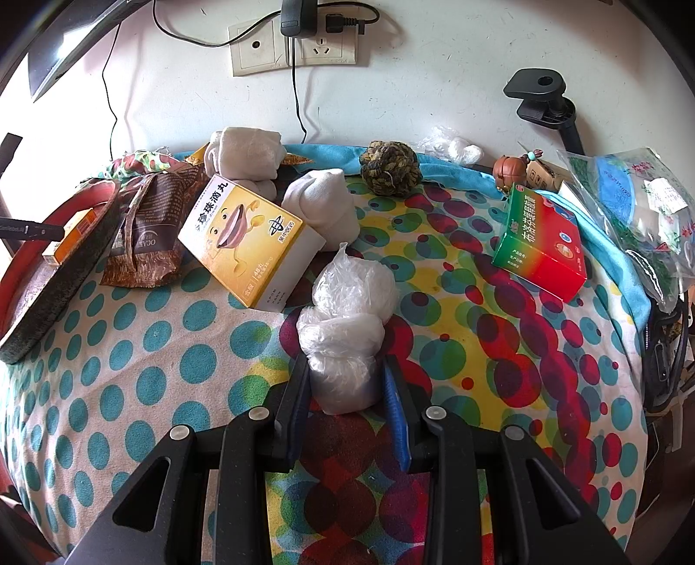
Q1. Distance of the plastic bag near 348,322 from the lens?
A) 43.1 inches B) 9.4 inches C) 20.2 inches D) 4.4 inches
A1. D)

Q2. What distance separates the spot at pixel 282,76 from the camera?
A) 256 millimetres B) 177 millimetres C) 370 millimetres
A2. A)

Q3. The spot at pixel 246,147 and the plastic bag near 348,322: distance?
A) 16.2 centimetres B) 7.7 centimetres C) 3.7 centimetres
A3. A)

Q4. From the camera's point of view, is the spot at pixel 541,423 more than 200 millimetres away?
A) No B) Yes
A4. A)

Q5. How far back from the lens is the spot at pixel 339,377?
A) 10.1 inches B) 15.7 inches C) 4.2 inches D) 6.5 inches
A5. C)

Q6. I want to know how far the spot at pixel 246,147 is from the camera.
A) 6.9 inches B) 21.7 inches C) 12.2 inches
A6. A)

